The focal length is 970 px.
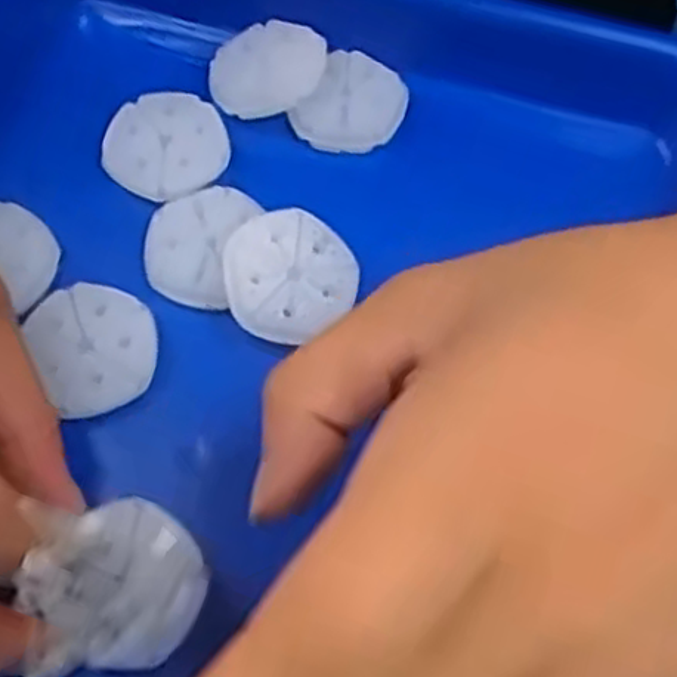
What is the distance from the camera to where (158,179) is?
289 millimetres

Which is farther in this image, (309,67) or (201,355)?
(309,67)

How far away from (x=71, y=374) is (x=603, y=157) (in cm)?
17.5

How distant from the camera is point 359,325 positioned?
21.0cm

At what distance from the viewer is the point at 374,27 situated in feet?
1.08

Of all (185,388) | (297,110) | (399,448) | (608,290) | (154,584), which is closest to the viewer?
(399,448)

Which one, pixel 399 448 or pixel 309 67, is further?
pixel 309 67

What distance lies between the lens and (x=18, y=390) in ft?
0.76

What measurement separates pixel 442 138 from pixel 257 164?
6.2cm

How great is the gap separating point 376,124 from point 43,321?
11.9 cm

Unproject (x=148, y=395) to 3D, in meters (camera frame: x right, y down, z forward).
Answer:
(-0.053, 0.016, 0.265)

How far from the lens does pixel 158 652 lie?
0.23m

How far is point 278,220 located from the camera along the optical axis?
274mm

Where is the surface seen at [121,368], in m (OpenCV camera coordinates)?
(-0.060, 0.008, 0.262)

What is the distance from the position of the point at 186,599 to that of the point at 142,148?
0.451 ft

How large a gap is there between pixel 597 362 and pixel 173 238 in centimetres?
14.3

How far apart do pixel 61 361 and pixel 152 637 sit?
7.9cm

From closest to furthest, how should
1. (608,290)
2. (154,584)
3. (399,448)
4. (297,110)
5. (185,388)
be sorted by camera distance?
(399,448) < (608,290) < (154,584) < (185,388) < (297,110)

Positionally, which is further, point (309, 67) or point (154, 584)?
point (309, 67)

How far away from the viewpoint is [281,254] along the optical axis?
10.66 inches

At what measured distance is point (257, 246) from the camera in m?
0.27

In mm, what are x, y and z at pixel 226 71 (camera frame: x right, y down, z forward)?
(-36, -86, 310)

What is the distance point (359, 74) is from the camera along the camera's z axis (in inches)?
12.20
